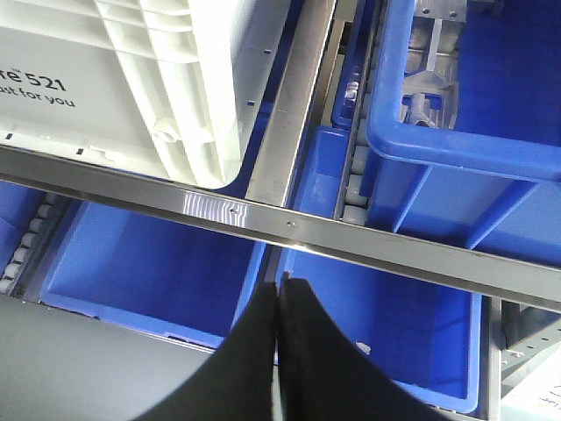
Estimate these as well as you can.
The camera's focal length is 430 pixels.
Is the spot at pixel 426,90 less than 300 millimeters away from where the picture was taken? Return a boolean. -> False
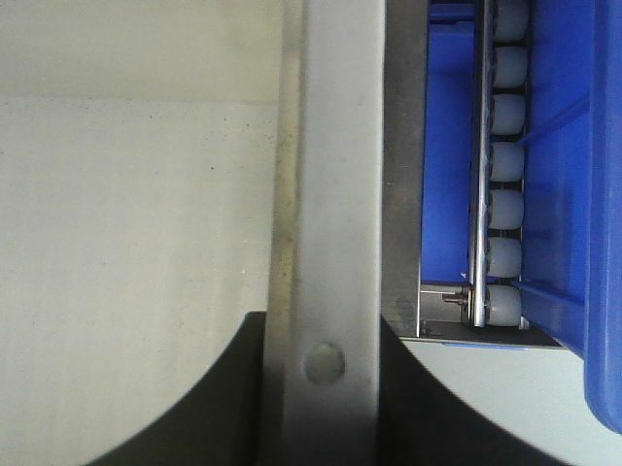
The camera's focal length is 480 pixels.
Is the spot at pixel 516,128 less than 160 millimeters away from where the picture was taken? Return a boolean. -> False
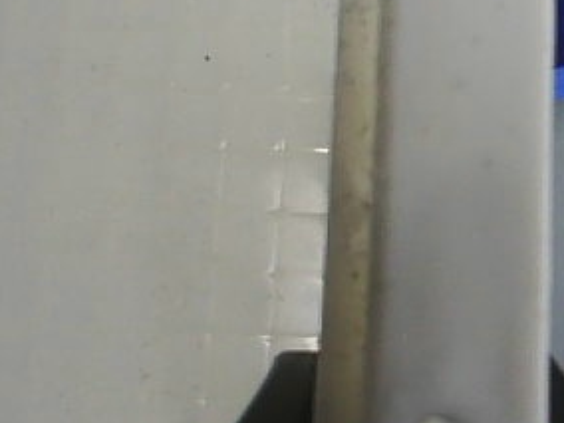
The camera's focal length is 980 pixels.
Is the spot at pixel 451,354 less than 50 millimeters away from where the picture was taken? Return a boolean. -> False
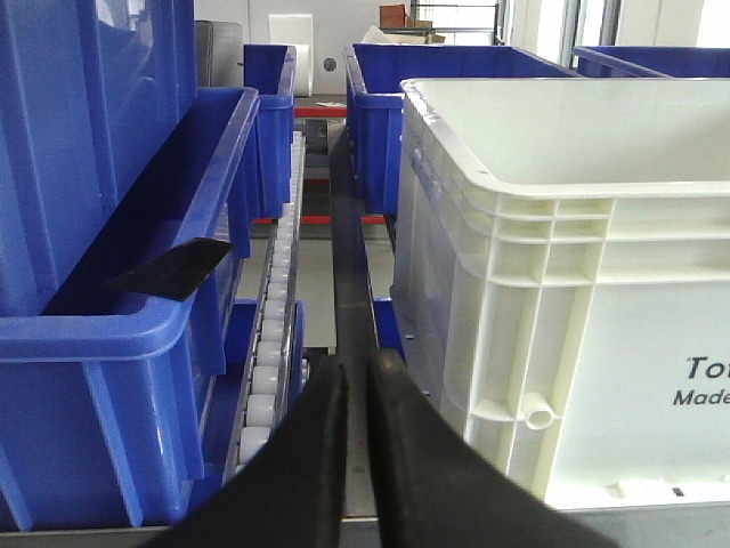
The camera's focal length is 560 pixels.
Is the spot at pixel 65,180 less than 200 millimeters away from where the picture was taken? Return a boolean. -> False
